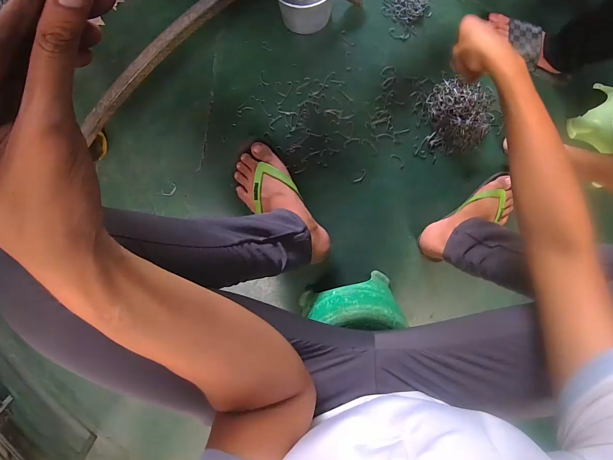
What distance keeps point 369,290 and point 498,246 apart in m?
0.247

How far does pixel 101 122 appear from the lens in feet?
1.514

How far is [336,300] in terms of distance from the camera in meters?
0.544

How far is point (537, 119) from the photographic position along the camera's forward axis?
253 mm

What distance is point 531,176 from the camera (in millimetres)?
265

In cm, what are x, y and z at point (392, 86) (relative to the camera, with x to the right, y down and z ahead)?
(16.3, -29.0, 56.8)

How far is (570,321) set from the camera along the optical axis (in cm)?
20.5

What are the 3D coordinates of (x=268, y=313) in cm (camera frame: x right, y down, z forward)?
(-5.0, 10.5, 39.2)

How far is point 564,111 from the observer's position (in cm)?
54.7

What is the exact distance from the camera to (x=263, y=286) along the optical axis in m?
0.657

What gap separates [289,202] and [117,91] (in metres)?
0.373

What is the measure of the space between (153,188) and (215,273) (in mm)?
350

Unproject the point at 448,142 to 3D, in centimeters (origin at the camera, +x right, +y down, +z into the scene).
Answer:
(28.8, -18.3, 58.7)

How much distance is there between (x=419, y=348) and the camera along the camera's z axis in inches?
13.92

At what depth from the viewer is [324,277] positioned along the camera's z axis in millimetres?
677
